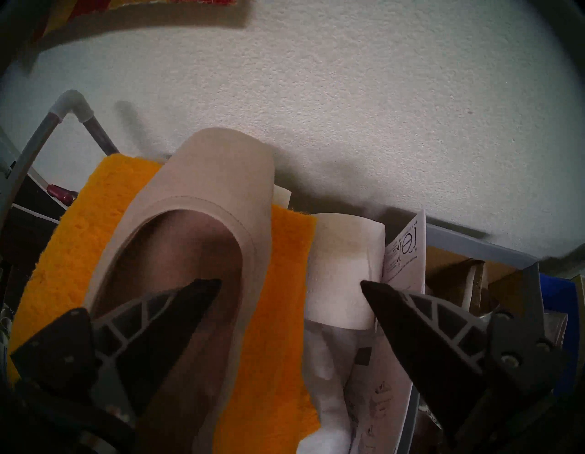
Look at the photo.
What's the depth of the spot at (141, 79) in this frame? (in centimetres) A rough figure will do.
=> Close to 18 centimetres.
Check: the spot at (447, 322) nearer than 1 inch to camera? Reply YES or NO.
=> NO
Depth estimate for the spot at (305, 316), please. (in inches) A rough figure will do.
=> Looks like 8 inches.
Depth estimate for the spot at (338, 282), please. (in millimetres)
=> Somewhere near 196 millimetres.
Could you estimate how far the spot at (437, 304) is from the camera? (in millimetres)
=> About 74 millimetres.
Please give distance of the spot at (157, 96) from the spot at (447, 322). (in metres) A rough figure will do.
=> About 0.27 metres, straight-line.
